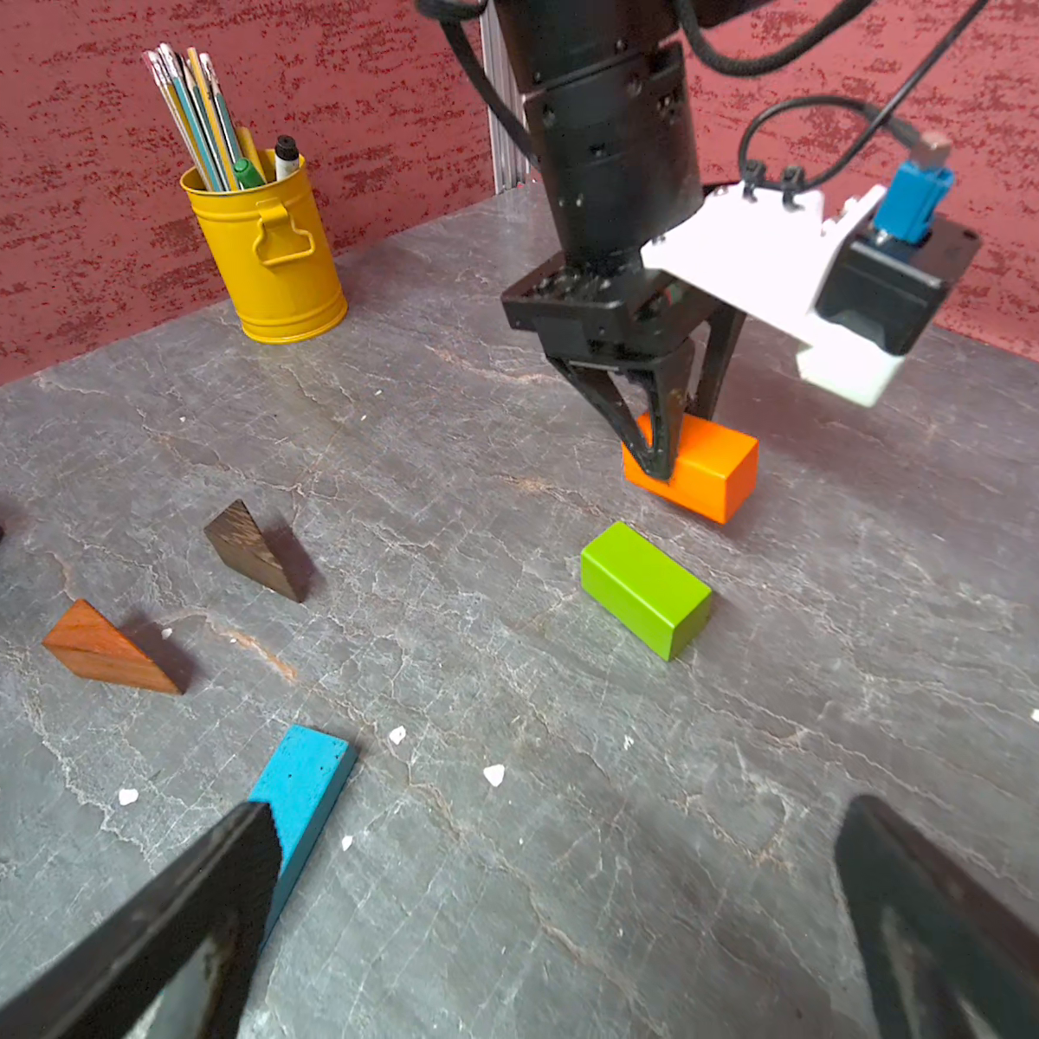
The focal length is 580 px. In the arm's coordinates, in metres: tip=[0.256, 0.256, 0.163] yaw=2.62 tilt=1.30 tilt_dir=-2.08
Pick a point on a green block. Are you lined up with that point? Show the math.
Green block: at (642, 586)
Spot straight below the gripper: (581, 1023)
Offset right in the image ≈ 0.035 m
Offset up in the image ≈ 0.146 m
Image right, in the arm's axes = (cos(yaw), sin(yaw)) = (cos(2.62), sin(2.62)) = (-0.867, 0.498)
Image up, in the arm's axes = (-sin(yaw), cos(yaw)) = (-0.498, -0.867)
Move = offset right × image right + offset up × image up = 0.035 × (-0.867, 0.498) + 0.146 × (-0.498, -0.867) = (-0.103, -0.109) m
Target = tip + move = (0.256, 0.256) + (-0.103, -0.109) = (0.153, 0.147) m
Length of the move = √((-0.103)² + (-0.109)²) = 0.150 m
Lined up (within 0.02 m)? 0.150 ≥ 0.02, so no
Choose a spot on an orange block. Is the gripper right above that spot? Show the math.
Orange block: at (717, 467)
Spot straight below the gripper: (581, 1023)
Offset right in the image ≈ 0.071 m
Offset up in the image ≈ 0.172 m
Image right, in the arm's axes = (cos(yaw), sin(yaw)) = (cos(2.62), sin(2.62)) = (-0.867, 0.498)
Image up, in the arm's axes = (-sin(yaw), cos(yaw)) = (-0.498, -0.867)
Move = offset right × image right + offset up × image up = 0.071 × (-0.867, 0.498) + 0.172 × (-0.498, -0.867) = (-0.147, -0.114) m
Target = tip + move = (0.256, 0.256) + (-0.147, -0.114) = (0.109, 0.142) m
Length of the move = √((-0.147)² + (-0.114)²) = 0.186 m
Lined up (within 0.02 m)? 0.186 ≥ 0.02, so no
